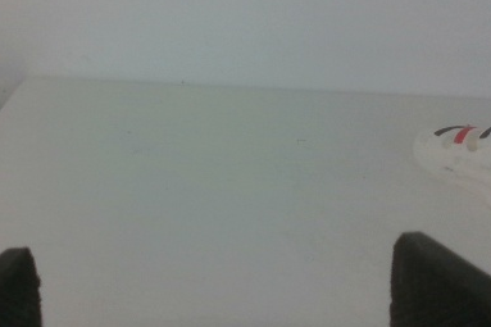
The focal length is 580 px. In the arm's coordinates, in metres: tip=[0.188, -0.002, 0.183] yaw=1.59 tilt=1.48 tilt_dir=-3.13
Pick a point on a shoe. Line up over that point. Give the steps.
Shoe: pixel (490, 164)
Going straight down, the gripper lands: below the picture
Gap right in the picture ≈ 0.235 m
Gap up in the picture ≈ 0.310 m
Picture right, in the arm's axes = (cos(yaw), sin(yaw)) = (cos(1.59), sin(1.59)) = (-0.019, 1.000)
Picture up, in the arm's axes = (-sin(yaw), cos(yaw)) = (-1.000, -0.019)
Move = gap right × picture right + gap up × picture up = 0.235 × (-0.019, 1.000) + 0.310 × (-1.000, -0.019) = (-0.314, 0.229) m
New position = tip + move = (0.188, -0.002) + (-0.314, 0.229) = (-0.126, 0.227) m
Distance to move = √((-0.314)² + 0.229²) = 0.389 m
Lined up already (within 0.02 m)? 0.389 ≥ 0.02, so no
